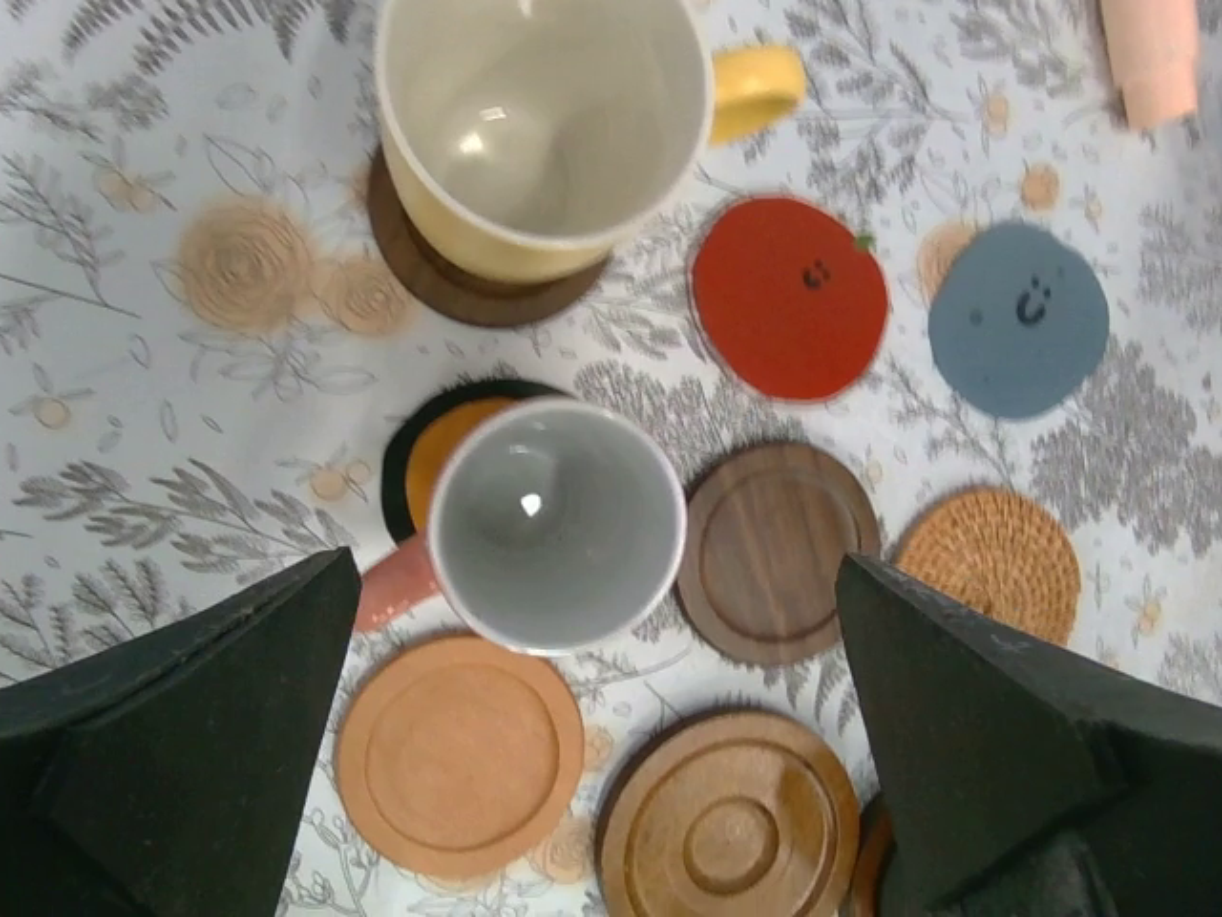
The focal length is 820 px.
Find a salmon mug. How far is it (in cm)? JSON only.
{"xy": [548, 545], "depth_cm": 29.1}
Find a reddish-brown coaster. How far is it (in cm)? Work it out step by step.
Pixel: (778, 511)
Endpoints: (726, 654), (818, 451)
Size in pixels = √((818 − 726)² + (654 − 451)²) = 223 px
True size ≈ 8.8 cm
Depth = focal length × true size ÷ size in pixels = 820 × 8.8 ÷ 223 = 32.4 cm
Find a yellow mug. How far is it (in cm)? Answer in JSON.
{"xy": [552, 100], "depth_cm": 28.0}
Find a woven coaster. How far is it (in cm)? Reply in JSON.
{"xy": [986, 553], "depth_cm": 34.9}
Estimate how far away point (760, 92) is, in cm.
21.5
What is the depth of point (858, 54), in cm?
32.9
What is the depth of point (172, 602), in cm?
27.7
